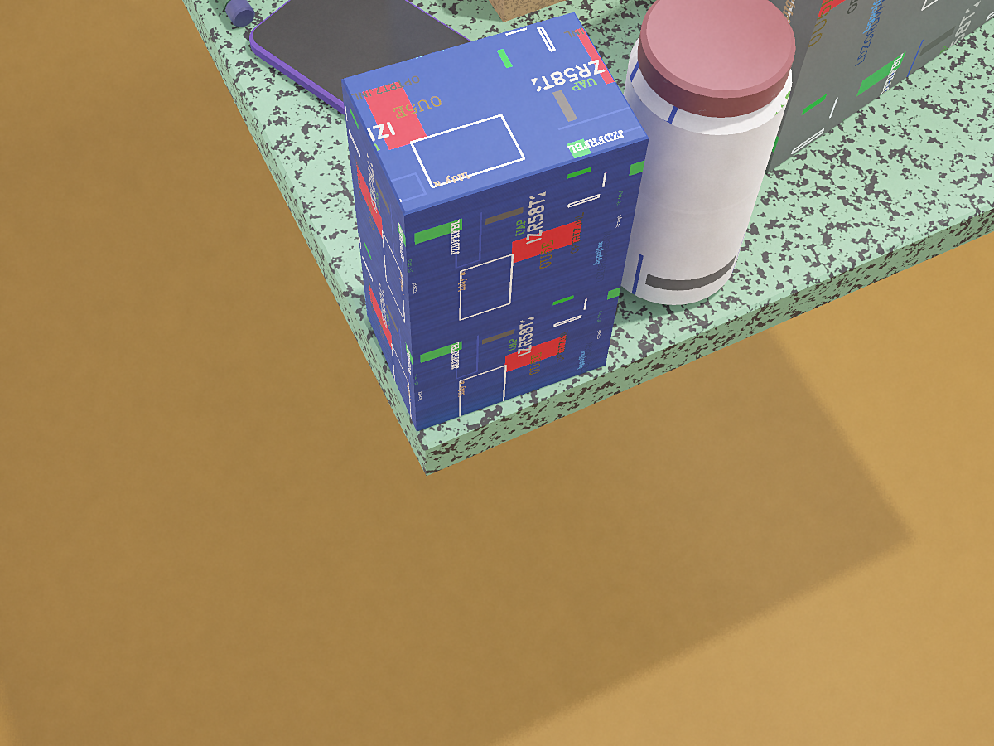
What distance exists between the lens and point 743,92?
1.632 feet

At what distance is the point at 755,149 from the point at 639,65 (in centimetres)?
5.7

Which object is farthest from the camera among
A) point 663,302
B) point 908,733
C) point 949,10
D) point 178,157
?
point 178,157

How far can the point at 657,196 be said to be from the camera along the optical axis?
0.552 metres

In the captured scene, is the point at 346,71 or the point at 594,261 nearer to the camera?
the point at 594,261

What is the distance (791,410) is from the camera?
1.495m

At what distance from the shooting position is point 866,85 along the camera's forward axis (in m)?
0.665

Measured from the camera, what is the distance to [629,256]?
23.56 inches

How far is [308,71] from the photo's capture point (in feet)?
2.221

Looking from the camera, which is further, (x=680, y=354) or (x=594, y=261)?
(x=680, y=354)

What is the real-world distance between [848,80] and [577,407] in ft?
0.674

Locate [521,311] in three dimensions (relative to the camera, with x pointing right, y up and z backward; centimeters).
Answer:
(1.0, 2.5, -53.4)

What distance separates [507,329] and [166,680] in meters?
0.911

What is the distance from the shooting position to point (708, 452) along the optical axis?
146.7 cm

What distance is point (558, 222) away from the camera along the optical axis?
490 mm

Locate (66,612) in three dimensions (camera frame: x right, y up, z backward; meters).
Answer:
(-0.436, -0.243, -1.359)

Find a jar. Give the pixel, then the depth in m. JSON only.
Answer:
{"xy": [702, 138], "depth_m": 0.514}

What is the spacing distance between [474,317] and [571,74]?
0.102 meters
